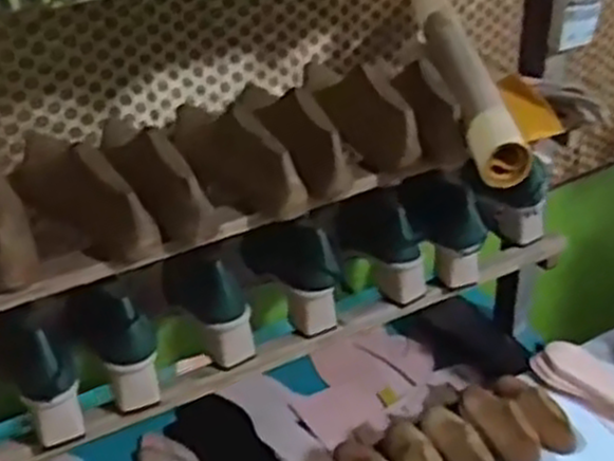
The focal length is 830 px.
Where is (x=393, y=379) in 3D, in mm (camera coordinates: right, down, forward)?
(137, 233, 1286)

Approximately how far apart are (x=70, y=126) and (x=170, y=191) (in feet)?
1.15

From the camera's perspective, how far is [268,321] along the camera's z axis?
1387 mm

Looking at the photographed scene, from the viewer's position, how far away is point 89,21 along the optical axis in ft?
3.43

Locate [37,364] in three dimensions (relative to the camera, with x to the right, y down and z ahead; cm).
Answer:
(-26.2, 13.1, 82.6)

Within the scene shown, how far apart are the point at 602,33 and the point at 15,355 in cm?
118.8

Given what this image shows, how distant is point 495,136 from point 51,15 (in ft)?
1.80

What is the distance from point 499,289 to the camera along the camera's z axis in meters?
1.36

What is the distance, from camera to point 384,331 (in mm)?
1381

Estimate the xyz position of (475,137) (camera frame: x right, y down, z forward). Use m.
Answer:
(0.175, -0.096, 0.852)

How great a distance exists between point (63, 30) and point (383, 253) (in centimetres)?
47.4

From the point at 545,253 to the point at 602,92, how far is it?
0.55 m

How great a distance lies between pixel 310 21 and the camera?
119.6 centimetres

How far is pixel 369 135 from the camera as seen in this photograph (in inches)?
35.06

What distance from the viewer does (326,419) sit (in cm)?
121.0

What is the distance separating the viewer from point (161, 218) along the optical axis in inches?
32.01

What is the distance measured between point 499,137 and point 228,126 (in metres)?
0.28

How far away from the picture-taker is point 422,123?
877 mm
